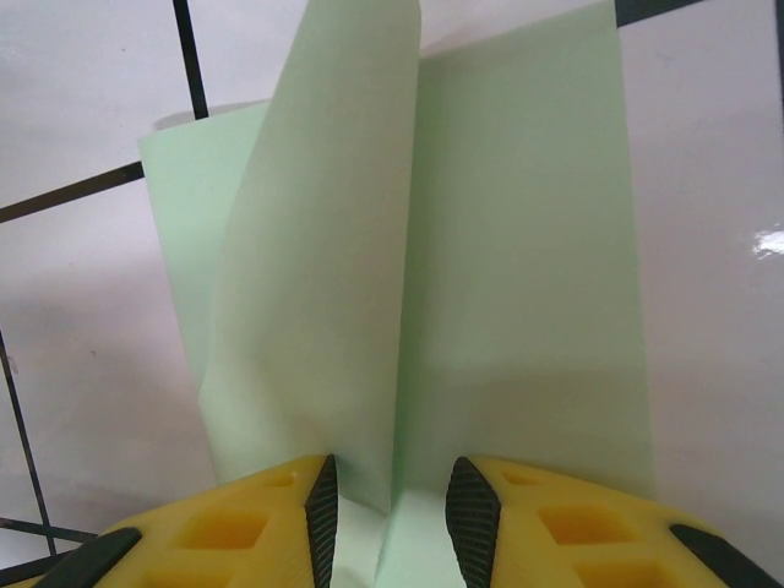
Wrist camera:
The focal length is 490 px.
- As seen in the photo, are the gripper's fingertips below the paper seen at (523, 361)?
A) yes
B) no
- A) yes
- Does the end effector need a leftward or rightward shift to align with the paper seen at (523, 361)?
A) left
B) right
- B) right
